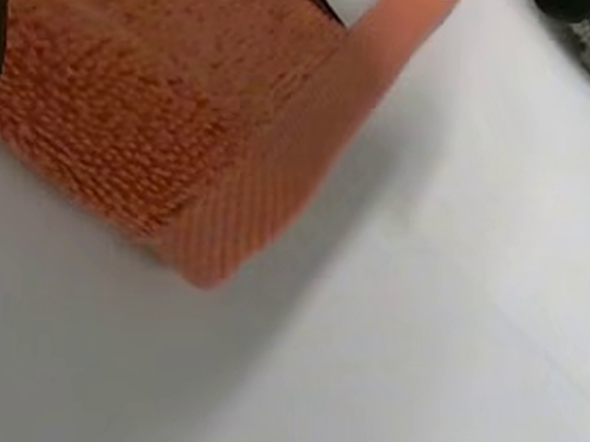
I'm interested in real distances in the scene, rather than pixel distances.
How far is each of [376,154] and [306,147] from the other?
0.024m

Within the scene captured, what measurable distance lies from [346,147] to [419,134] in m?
0.027

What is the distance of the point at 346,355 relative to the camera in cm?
17.1

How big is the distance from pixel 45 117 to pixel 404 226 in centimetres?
8.7

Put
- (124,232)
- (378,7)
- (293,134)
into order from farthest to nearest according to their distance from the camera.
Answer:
(378,7)
(293,134)
(124,232)

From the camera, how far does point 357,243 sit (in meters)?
0.187

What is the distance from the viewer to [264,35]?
19.7 cm

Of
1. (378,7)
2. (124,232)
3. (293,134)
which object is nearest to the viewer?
(124,232)

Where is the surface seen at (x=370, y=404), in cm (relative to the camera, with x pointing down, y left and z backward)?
(3.5, -1.4, -16.9)

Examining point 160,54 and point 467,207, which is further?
point 467,207

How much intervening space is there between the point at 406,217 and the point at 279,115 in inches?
1.57

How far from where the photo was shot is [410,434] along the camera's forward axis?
0.561ft

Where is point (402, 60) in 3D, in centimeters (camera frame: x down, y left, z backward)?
(-4.4, -2.9, -22.5)

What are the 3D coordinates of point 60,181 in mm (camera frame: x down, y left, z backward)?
(-7, 42, -150)

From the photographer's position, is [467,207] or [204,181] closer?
[204,181]

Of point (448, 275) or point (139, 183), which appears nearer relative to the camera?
point (139, 183)

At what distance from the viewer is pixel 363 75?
0.692ft

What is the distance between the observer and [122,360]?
14.3 cm

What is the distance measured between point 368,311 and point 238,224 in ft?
0.111

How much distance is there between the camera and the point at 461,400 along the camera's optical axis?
18.2 cm

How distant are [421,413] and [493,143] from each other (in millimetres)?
91

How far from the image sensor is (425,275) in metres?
0.195

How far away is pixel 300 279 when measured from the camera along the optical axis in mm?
173
